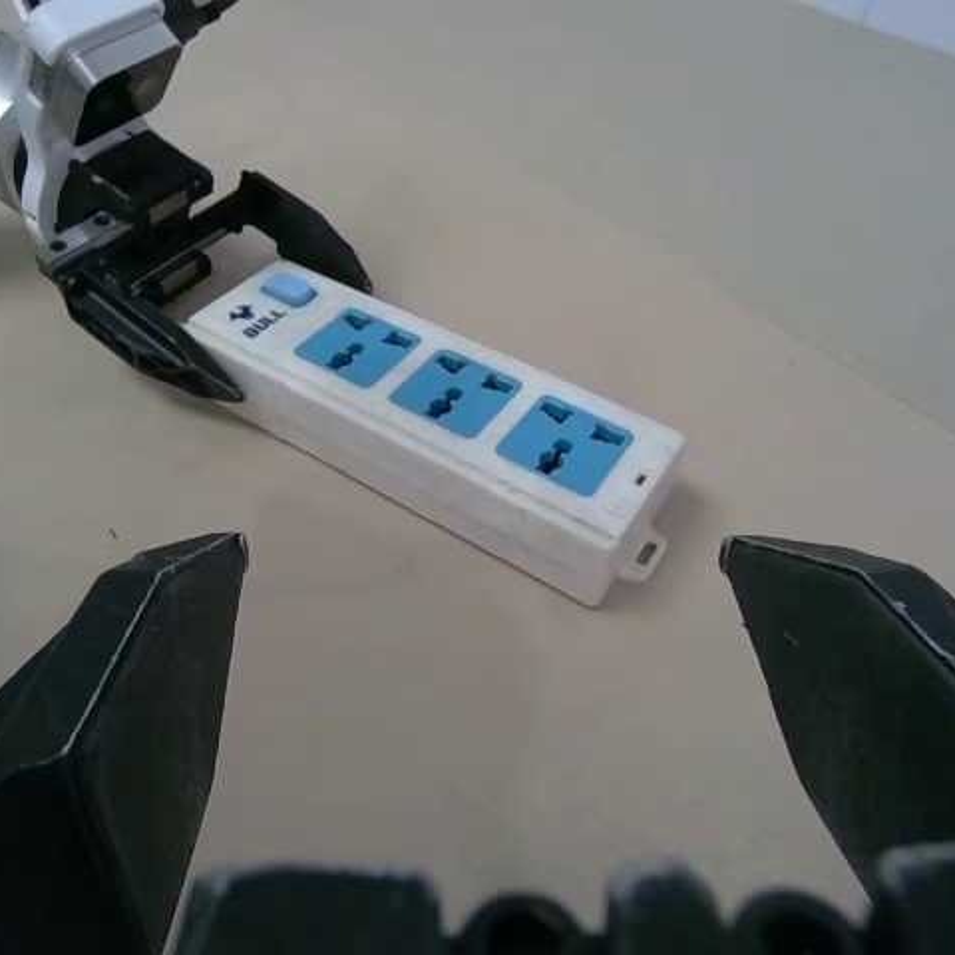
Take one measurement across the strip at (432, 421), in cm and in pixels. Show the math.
Actual span ≈ 6.3 cm
Edge pixels: (394, 499), (473, 340)
Span in the image = √((473 - 394)² + (499 - 340)²) = 178 px
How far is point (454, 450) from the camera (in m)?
0.245
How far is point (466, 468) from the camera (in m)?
0.242
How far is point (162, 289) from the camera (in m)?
0.320
